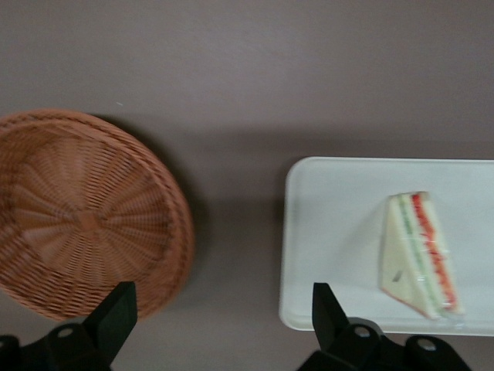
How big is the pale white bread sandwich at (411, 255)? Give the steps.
Physical span ≈ 14.5 cm
Endpoints: (396, 194), (426, 316)
Span in the image = √((426 - 396)² + (316 - 194)²) = 126 px
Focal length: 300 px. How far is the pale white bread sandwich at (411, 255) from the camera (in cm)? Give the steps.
Depth = focal length · physical span / span in the image = 300 · 14.5 / 126 = 34.5 cm
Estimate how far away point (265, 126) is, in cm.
37.0
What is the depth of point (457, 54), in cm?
33.8
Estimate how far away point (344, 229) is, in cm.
40.6
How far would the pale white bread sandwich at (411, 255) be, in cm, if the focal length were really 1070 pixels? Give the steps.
Depth = focal length · physical span / span in the image = 1070 · 14.5 / 126 = 123.1 cm
